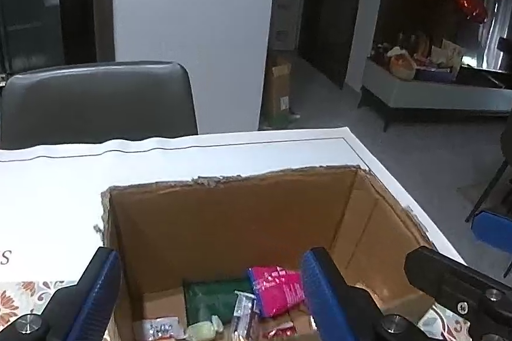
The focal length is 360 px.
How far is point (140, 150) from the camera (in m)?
0.603
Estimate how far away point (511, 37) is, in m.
2.399
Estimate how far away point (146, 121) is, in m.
0.657
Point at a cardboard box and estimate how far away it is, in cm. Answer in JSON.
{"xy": [275, 103], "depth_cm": 156.6}
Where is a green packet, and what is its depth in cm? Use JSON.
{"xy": [207, 299], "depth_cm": 34.2}
